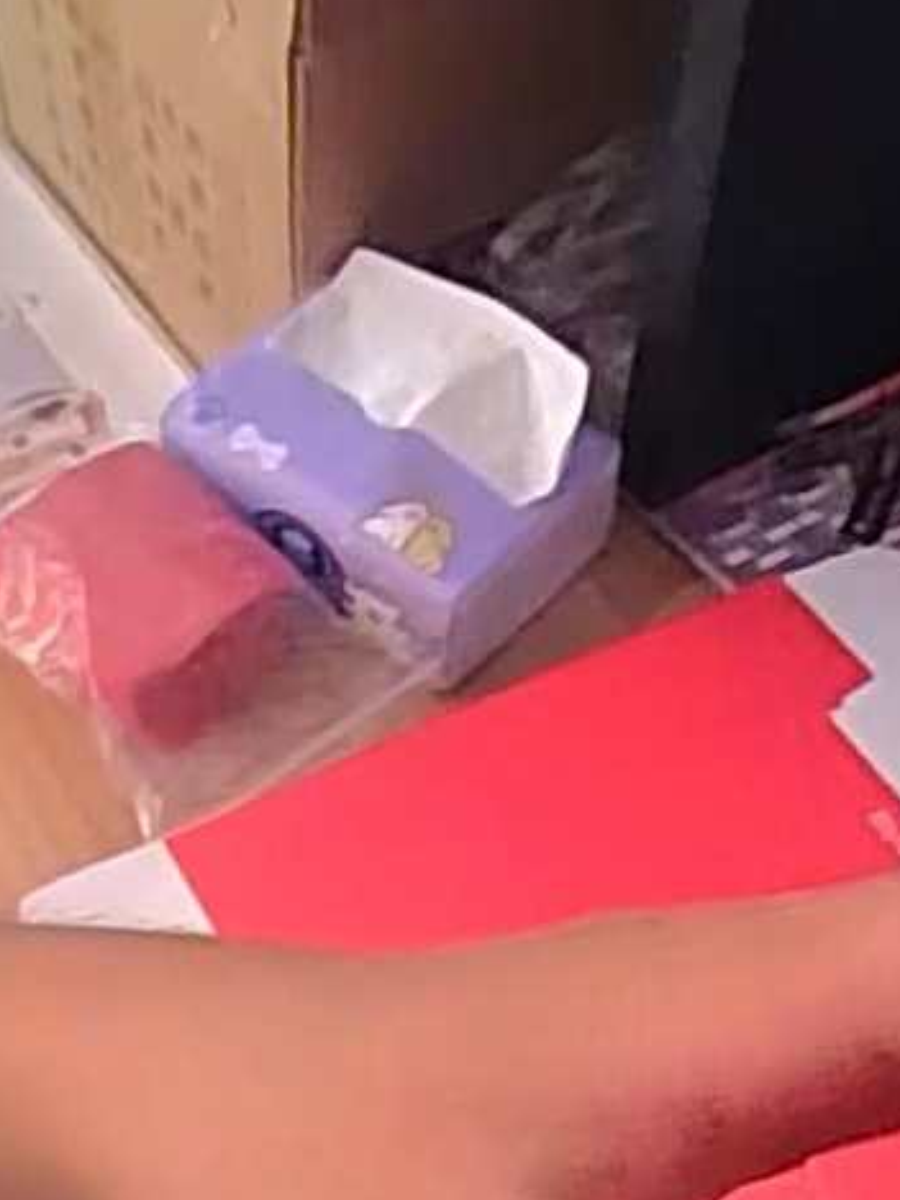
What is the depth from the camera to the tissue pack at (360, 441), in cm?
71.2
